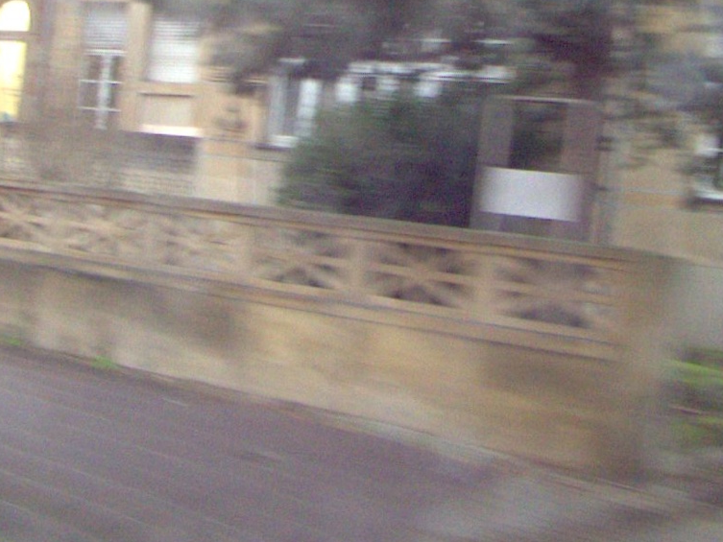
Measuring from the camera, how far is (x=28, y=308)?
7937mm

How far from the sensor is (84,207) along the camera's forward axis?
25.6 feet

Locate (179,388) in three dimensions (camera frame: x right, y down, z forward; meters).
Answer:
(-1.39, 0.85, 7.15)

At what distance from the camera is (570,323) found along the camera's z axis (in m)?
7.11

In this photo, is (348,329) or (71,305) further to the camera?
(71,305)

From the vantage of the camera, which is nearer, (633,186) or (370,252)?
(370,252)

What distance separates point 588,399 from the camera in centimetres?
614

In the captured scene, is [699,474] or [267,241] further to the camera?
[267,241]

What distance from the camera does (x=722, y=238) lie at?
11.5 m

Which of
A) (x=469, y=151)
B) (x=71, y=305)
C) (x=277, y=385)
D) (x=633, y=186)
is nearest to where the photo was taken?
(x=277, y=385)

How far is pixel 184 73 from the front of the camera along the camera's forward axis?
575 inches

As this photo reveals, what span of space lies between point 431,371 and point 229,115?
6182mm

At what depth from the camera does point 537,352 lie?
6249mm

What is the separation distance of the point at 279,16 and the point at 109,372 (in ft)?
9.88

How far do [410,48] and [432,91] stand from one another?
3384mm

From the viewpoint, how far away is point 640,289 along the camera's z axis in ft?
19.5

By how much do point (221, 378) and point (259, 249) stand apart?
1.00 metres

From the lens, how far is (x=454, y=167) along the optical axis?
9745mm

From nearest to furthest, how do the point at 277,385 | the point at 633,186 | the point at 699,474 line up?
the point at 699,474 < the point at 277,385 < the point at 633,186

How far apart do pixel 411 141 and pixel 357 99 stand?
0.83 m

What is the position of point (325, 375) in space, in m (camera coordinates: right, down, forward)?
(-0.27, 0.72, 6.84)

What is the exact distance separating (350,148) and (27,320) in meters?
3.62

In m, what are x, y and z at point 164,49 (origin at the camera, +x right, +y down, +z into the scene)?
(-3.13, -3.38, 14.75)
